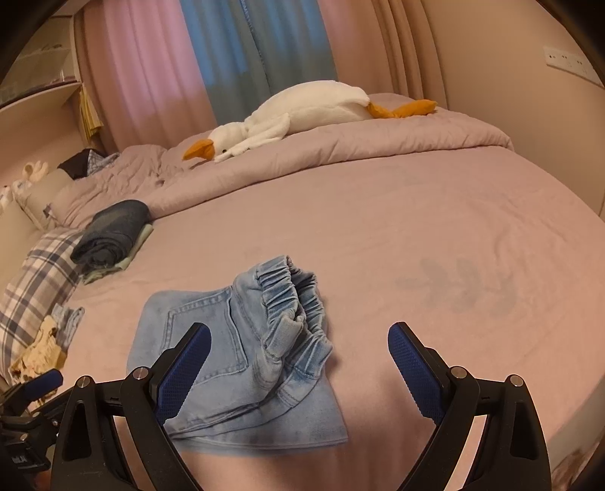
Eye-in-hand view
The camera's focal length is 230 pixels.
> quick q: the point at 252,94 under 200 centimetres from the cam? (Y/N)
Y
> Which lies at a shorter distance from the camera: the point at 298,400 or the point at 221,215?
the point at 298,400
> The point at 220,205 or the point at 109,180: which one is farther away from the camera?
the point at 109,180
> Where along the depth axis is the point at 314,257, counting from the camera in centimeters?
32.3 centimetres
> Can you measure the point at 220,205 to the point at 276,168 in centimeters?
17.1 centimetres
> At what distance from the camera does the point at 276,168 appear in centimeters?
57.0 centimetres
